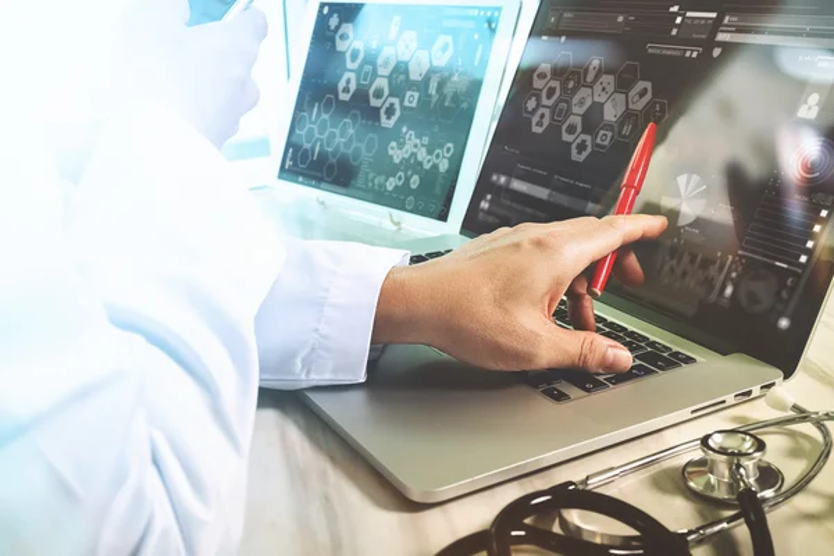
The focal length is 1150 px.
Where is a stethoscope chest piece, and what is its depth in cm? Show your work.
Position in the image: (729, 467)
Edges: (684, 467), (781, 473)
Apparent span = √((781 - 684)² + (473 - 467)²) = 97 px
True span ≈ 4.9 cm
Distance from the camera = focal length × true span / apparent span = 1150 × 4.9 / 97 = 58.1 cm
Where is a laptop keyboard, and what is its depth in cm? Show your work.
Position in the image: (597, 382)
Edges: (410, 263), (697, 360)
Apparent span = √((697 - 410)² + (360 - 263)²) = 303 px
True span ≈ 17.9 cm
Distance from the camera = focal length × true span / apparent span = 1150 × 17.9 / 303 = 67.9 cm
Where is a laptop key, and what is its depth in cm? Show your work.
Position in the image: (630, 374)
Edges: (606, 381), (652, 369)
Apparent span = √((652 - 606)² + (381 - 369)²) = 48 px
True span ≈ 2.8 cm
Distance from the camera = focal length × true span / apparent span = 1150 × 2.8 / 48 = 67.1 cm
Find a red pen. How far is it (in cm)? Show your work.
Position in the image: (626, 203)
Edges: (594, 298), (653, 123)
Apparent span = √((653 - 594)² + (298 - 123)²) = 185 px
True span ≈ 11.6 cm
Distance from the camera = focal length × true span / apparent span = 1150 × 11.6 / 185 = 72.1 cm
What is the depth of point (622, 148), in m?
0.805
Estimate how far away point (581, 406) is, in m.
0.626
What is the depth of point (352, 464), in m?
0.593
